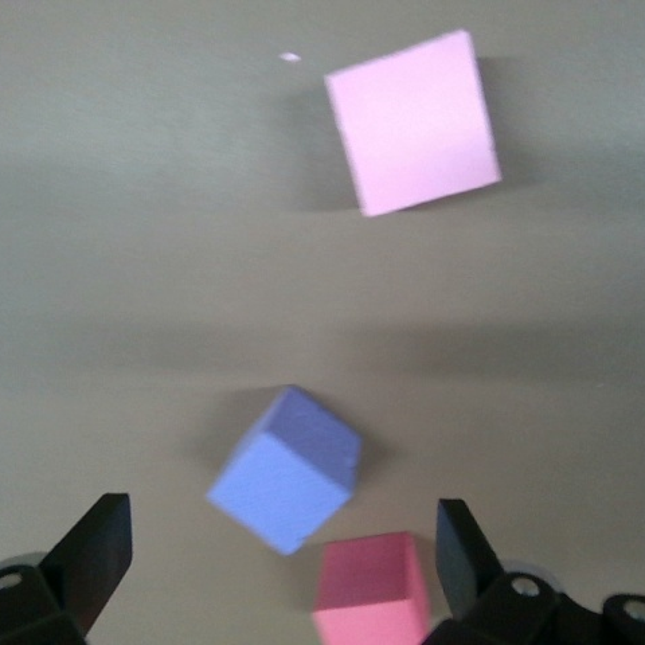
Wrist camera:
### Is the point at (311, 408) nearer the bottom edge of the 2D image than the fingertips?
no

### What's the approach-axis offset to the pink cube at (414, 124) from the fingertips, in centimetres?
6.8 centimetres

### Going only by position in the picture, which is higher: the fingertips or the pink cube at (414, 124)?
the pink cube at (414, 124)

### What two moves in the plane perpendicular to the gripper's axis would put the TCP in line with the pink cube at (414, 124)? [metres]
0.051 metres to the right and 0.143 metres up

